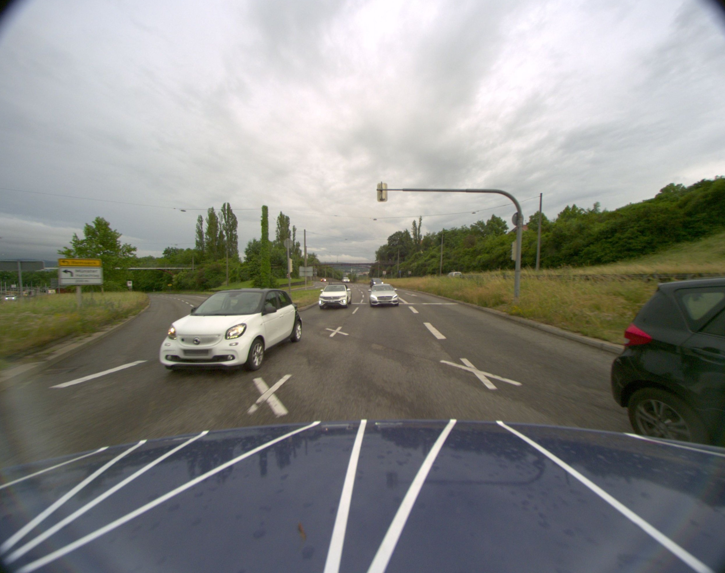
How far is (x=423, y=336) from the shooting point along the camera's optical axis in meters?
8.38

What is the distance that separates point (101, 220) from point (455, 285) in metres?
43.7

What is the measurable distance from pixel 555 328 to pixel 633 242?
27.8 metres

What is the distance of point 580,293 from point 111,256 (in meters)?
45.4

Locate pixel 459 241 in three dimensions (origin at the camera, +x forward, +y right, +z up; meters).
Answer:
(77.04, 28.27, 13.00)

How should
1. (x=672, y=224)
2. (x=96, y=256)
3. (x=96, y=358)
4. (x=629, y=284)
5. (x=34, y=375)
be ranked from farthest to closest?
1. (x=96, y=256)
2. (x=672, y=224)
3. (x=629, y=284)
4. (x=96, y=358)
5. (x=34, y=375)

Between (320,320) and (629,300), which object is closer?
(629,300)

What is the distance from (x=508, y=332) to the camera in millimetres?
8566

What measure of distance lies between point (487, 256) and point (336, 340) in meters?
50.1

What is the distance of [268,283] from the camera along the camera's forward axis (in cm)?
3537

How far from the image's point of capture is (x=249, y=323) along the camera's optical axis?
497 centimetres

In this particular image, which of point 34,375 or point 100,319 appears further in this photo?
point 100,319

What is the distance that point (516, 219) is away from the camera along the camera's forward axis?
11.3m

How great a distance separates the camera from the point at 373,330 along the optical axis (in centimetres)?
949

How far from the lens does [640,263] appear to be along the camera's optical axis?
2431 cm

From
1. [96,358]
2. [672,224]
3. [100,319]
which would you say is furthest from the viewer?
[672,224]

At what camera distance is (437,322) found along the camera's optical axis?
436 inches

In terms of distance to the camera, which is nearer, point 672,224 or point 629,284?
point 629,284

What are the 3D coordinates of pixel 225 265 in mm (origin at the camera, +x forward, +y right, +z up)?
(71649, -36900, 5658)

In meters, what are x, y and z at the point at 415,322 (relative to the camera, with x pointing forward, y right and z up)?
(11.41, 2.30, -1.55)

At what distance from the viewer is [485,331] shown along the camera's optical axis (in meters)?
8.72

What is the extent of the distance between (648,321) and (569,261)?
1479 inches

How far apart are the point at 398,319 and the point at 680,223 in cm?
3186
